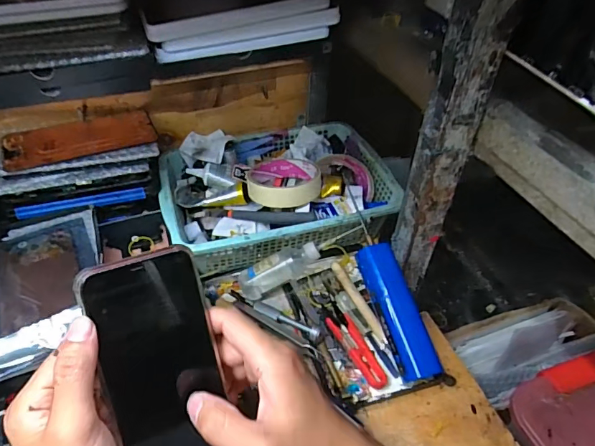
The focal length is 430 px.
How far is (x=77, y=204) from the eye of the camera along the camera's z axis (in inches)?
18.07

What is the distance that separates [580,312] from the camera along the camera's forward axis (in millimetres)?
557

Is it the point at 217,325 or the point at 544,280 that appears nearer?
the point at 217,325

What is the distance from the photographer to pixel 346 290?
47.4 cm

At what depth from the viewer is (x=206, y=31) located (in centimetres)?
40.4

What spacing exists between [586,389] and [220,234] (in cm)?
40.7

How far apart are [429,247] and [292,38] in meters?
0.249

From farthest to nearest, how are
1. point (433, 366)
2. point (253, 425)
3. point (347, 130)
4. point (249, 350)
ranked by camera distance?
point (347, 130), point (433, 366), point (249, 350), point (253, 425)

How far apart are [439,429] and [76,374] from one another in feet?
1.000

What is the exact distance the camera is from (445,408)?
40.2 cm

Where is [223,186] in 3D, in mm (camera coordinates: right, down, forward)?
(-93, -45, 532)

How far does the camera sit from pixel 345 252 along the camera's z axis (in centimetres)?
52.0

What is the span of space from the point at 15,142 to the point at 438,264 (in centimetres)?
62.3

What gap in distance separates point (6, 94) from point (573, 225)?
46.0cm

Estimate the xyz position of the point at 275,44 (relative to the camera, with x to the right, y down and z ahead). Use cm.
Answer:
(-2.3, -18.2, 44.0)

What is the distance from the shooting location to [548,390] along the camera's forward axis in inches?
17.73

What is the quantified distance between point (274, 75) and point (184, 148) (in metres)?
0.147

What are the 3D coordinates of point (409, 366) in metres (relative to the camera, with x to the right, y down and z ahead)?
(0.099, 0.129, 0.399)

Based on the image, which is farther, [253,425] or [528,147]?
[528,147]

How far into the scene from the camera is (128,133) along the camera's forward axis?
469 millimetres

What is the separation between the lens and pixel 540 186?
305 mm

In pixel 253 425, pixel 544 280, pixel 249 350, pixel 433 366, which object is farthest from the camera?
pixel 544 280
